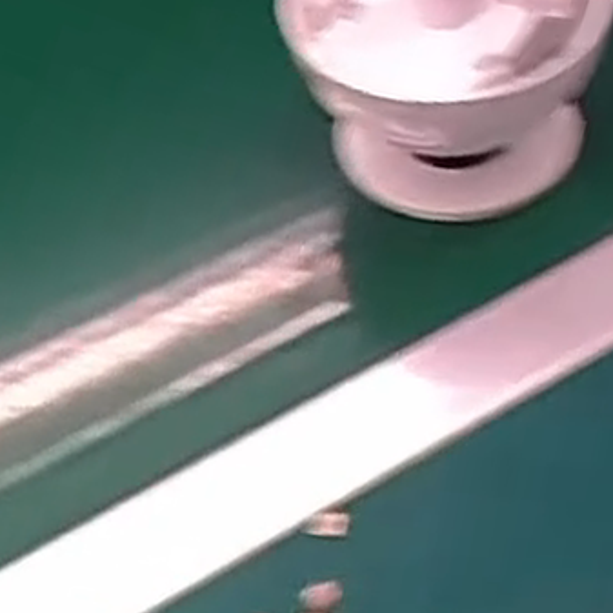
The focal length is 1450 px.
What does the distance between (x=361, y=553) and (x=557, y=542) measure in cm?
6.4

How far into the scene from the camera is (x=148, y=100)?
0.69 metres

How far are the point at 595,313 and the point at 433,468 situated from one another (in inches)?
3.73

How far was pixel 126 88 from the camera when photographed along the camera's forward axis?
0.68 metres

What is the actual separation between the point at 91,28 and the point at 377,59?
0.505 ft

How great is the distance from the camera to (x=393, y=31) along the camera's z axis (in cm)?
55.2

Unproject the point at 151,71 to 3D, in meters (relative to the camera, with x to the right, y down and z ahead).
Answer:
(-0.069, -0.106, 0.670)

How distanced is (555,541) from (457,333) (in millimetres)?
94

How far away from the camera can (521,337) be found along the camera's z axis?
0.53 meters

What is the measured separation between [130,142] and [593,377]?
29.8cm

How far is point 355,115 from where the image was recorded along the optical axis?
546 mm

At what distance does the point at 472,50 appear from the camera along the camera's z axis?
0.55m

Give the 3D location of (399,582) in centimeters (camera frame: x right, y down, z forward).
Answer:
(2.9, 8.8, 46.1)

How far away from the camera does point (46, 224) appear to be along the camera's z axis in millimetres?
764

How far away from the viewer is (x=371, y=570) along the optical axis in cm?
46.5

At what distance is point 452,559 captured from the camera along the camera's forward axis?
0.47 metres

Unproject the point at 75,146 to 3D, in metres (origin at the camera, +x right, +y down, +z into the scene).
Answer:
(-0.110, -0.077, 0.718)
